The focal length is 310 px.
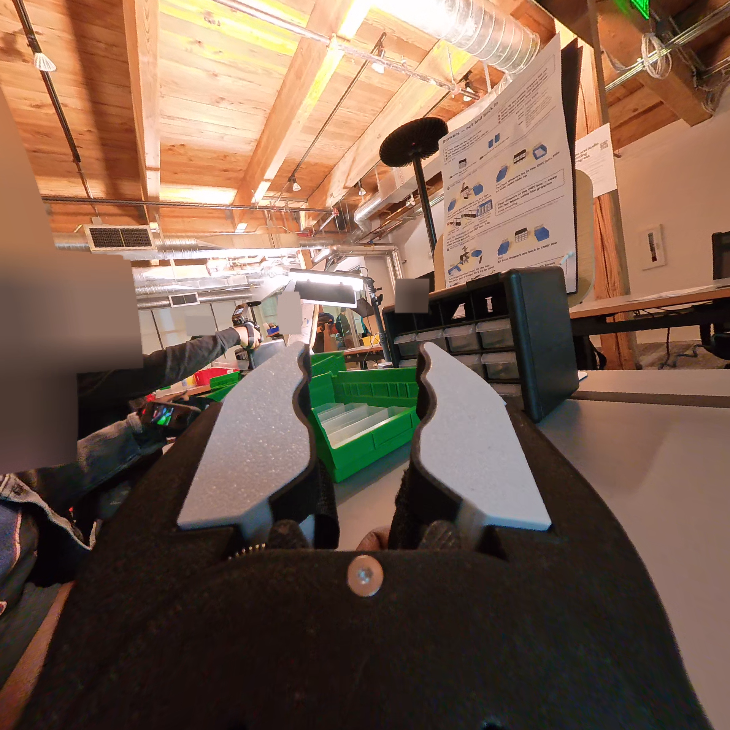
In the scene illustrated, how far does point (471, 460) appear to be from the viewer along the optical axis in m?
0.075

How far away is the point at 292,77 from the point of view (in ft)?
9.368

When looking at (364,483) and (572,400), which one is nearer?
(364,483)

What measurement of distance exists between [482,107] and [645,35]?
4.546 feet

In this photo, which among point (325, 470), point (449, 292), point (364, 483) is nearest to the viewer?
point (325, 470)

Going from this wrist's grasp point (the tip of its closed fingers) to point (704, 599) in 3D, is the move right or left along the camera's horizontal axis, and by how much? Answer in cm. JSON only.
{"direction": "right", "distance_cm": 18.3}

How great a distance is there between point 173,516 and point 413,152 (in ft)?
7.281

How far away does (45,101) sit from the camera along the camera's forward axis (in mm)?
2665

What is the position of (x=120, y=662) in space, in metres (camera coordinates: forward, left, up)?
(0.041, 0.033, -0.040)

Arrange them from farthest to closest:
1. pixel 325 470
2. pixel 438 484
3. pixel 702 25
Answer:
pixel 702 25
pixel 325 470
pixel 438 484

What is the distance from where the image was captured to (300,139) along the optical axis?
3.877 m

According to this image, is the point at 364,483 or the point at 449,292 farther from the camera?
the point at 449,292

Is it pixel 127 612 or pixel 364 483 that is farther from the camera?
pixel 364 483

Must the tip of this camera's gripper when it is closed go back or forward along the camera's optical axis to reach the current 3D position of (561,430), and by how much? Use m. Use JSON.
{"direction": "forward", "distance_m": 0.251}

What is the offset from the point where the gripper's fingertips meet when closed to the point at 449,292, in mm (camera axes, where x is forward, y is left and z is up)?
(317, -128, 100)

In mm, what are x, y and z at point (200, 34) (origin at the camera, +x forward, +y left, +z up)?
(2409, 1296, 2597)

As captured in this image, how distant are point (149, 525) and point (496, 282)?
0.429 meters

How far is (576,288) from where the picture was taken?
0.502 metres

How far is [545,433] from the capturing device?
39.8cm

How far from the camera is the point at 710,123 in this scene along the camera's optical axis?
181.00 inches

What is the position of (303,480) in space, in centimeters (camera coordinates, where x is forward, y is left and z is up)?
(7.0, 1.4, -2.6)

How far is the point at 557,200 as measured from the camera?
0.527m

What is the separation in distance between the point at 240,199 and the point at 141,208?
1.378 metres

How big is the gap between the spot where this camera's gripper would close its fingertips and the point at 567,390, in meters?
0.464

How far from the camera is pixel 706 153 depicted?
467.9cm

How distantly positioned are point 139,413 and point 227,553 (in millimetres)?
607

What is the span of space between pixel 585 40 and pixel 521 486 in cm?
320.1
